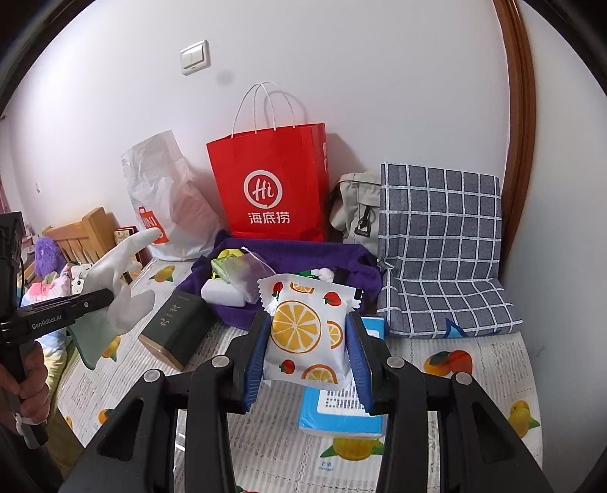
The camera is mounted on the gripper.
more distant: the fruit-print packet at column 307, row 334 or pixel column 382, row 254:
pixel column 382, row 254
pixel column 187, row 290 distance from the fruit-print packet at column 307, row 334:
389 millimeters
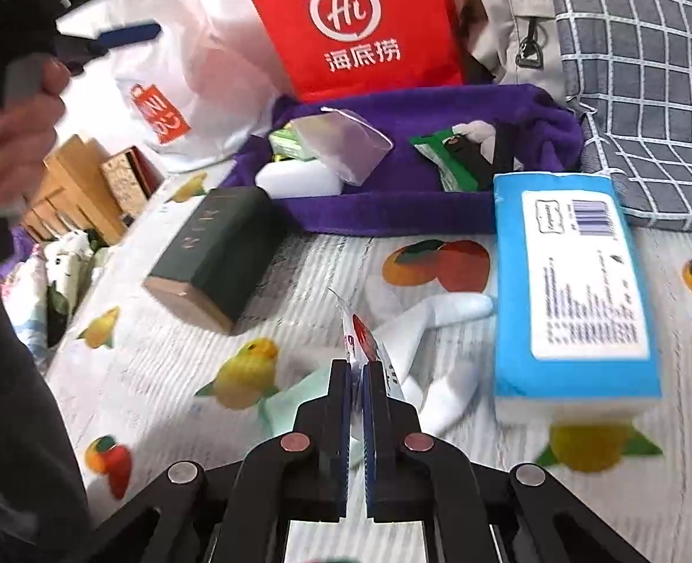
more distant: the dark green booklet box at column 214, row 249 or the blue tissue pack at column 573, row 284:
the dark green booklet box
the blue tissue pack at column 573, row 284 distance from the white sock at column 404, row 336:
107 millimeters
